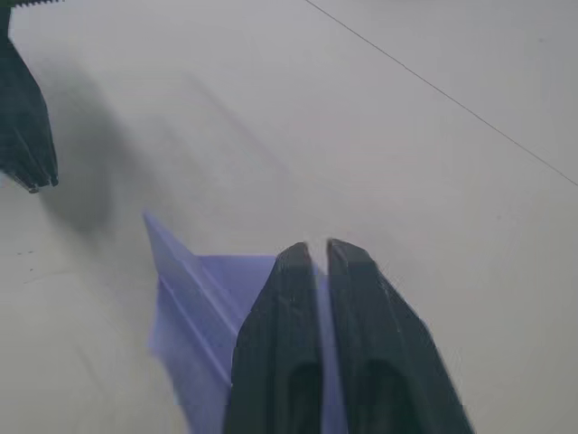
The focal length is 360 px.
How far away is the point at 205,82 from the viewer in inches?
10.60

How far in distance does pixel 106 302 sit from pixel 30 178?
0.200ft

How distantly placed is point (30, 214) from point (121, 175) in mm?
50

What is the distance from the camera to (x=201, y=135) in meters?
0.236

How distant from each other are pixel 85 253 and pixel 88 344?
4.8cm

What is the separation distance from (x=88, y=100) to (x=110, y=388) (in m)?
0.195

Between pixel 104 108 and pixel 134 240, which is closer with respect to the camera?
pixel 134 240

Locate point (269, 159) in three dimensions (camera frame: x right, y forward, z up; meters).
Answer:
(-0.013, 0.229, 0.035)

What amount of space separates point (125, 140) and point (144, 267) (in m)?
0.097

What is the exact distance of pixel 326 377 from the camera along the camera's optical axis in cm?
6.4

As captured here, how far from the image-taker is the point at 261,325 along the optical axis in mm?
66

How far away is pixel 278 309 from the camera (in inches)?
2.65

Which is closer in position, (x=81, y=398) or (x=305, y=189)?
(x=81, y=398)

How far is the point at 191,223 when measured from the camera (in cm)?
19.0

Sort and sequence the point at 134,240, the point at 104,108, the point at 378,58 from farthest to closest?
the point at 378,58 → the point at 104,108 → the point at 134,240

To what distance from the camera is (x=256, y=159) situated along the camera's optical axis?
228 millimetres

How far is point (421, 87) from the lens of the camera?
1.004 feet

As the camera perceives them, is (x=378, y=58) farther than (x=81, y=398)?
Yes

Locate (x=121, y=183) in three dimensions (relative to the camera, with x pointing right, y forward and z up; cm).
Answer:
(-9.7, 20.4, 1.8)

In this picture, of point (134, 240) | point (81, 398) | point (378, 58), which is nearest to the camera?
point (81, 398)

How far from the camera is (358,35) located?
0.355 meters

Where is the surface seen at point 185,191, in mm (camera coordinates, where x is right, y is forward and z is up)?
(-60, 205, 13)

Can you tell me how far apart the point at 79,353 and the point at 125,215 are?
7.3cm
